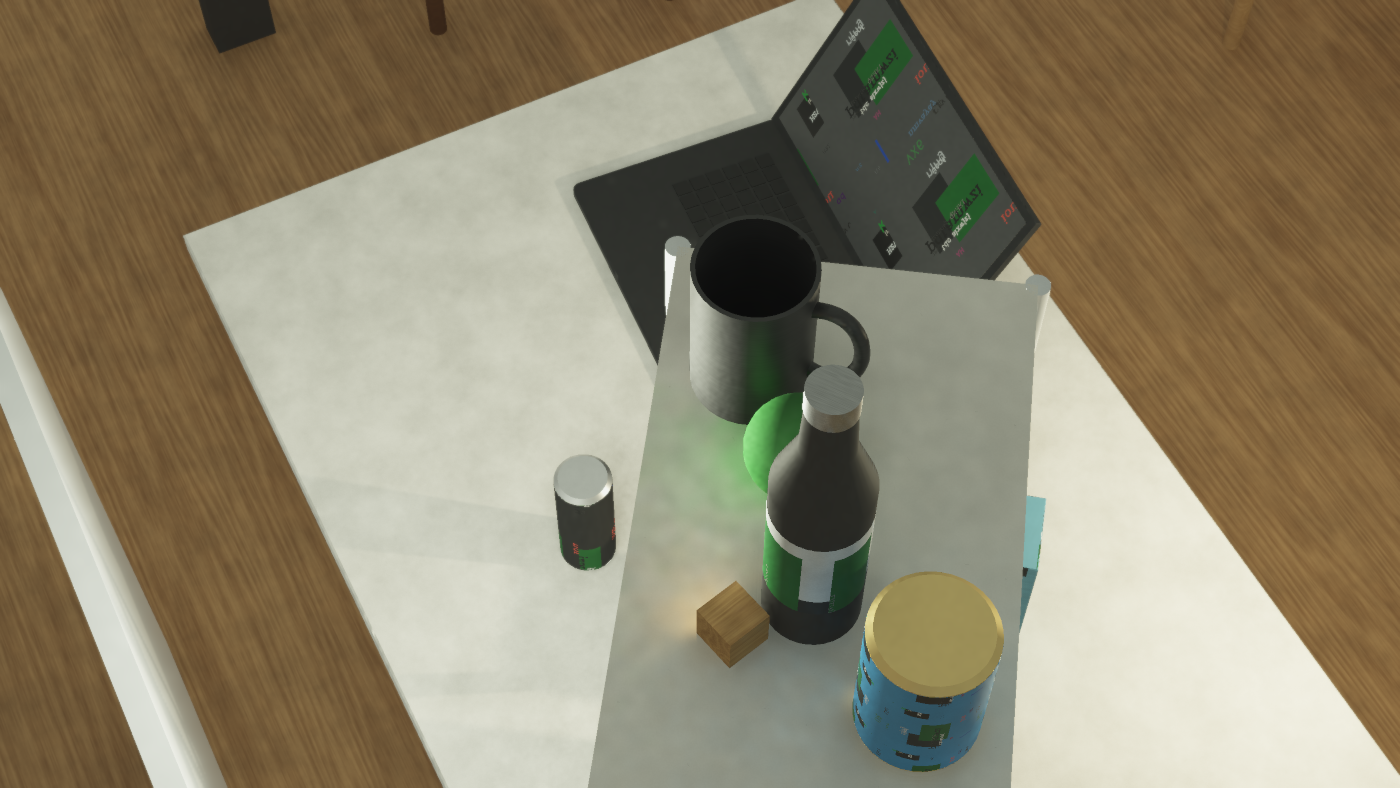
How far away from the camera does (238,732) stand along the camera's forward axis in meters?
2.809

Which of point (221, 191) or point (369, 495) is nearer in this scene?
point (369, 495)

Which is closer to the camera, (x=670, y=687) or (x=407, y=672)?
(x=670, y=687)

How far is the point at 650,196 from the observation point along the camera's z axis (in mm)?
2247

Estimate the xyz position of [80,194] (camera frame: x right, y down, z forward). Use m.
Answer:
(-0.947, -0.305, 3.280)

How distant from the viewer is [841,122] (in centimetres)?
221.5

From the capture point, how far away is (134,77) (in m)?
3.406

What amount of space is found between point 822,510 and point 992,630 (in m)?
0.112

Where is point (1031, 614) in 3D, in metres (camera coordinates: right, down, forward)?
(0.309, 0.206, 2.003)

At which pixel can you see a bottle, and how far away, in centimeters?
[820, 515], 113.1 centimeters

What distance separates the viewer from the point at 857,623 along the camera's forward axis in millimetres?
1262

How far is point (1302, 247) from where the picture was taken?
323.9 centimetres

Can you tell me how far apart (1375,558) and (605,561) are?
138.7cm

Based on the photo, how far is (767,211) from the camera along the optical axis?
2.236m

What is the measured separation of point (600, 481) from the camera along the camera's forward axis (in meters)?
1.922

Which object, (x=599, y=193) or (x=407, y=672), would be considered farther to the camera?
(x=599, y=193)

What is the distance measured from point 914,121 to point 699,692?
101.7 centimetres

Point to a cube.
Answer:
(732, 624)

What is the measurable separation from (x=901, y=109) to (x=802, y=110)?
0.502 feet
